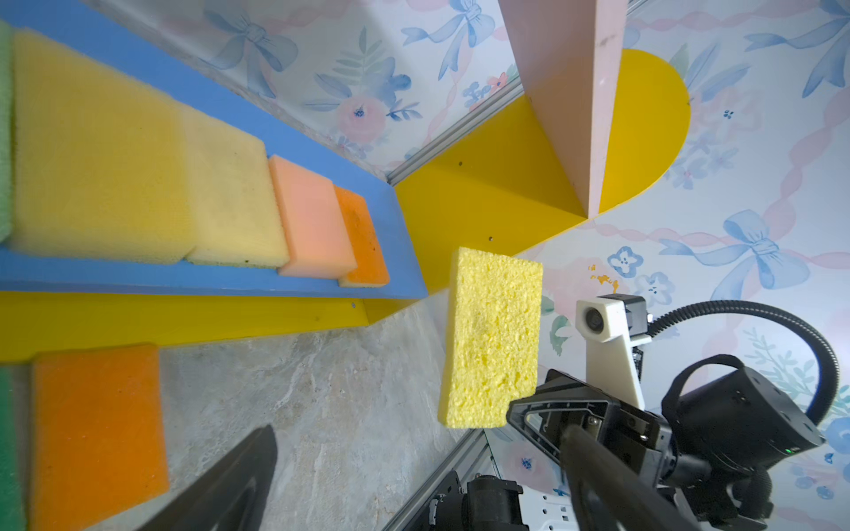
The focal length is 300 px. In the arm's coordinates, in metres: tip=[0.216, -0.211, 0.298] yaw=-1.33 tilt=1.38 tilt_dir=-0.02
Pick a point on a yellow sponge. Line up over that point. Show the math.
Yellow sponge: at (497, 284)
Going straight down, the gripper lands at: (93, 530)
Error right in the image ≈ 0.089 m
Error up in the image ≈ 0.125 m
Image right, in the arm's axes = (cos(yaw), sin(yaw)) = (cos(-1.33), sin(-1.33)) = (0.238, -0.971)
Image up, in the arm's axes = (-sin(yaw), cos(yaw)) = (0.971, 0.238)
Move = error right × image right + error up × image up = 0.089 × (0.238, -0.971) + 0.125 × (0.971, 0.238) = (0.143, -0.057) m
Target = tip + move = (0.216, -0.211) + (0.143, -0.057) = (0.359, -0.268) m
Length of the move = √(0.143² + (-0.057)²) = 0.154 m
Lined up to begin with (within 0.02 m)? 0.154 ≥ 0.02, so no
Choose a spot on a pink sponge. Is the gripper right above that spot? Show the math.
Pink sponge: at (311, 214)
Going straight down, the gripper lands at: (93, 530)
Error right in the image ≈ -0.011 m (as if seen from straight overhead; perspective puts the point's pixel right of the landing spot)
Error up in the image ≈ 0.203 m
Image right, in the arm's axes = (cos(yaw), sin(yaw)) = (cos(-1.33), sin(-1.33)) = (0.238, -0.971)
Image up, in the arm's axes = (-sin(yaw), cos(yaw)) = (0.971, 0.238)
Move = error right × image right + error up × image up = -0.011 × (0.238, -0.971) + 0.203 × (0.971, 0.238) = (0.194, 0.059) m
Target = tip + move = (0.216, -0.211) + (0.194, 0.059) = (0.410, -0.152) m
Length of the move = √(0.194² + 0.059²) = 0.203 m
Lined up (within 0.02 m)? 0.203 ≥ 0.02, so no
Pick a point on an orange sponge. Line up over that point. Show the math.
Orange sponge: at (370, 275)
Going straight down, the gripper lands at: (93, 530)
Error right in the image ≈ 0.080 m
Error up in the image ≈ 0.207 m
Image right, in the arm's axes = (cos(yaw), sin(yaw)) = (cos(-1.33), sin(-1.33)) = (0.238, -0.971)
Image up, in the arm's axes = (-sin(yaw), cos(yaw)) = (0.971, 0.238)
Move = error right × image right + error up × image up = 0.080 × (0.238, -0.971) + 0.207 × (0.971, 0.238) = (0.220, -0.028) m
Target = tip + move = (0.216, -0.211) + (0.220, -0.028) = (0.436, -0.239) m
Length of the move = √(0.220² + (-0.028)²) = 0.222 m
Lined up to begin with (within 0.02 m)? 0.222 ≥ 0.02, so no
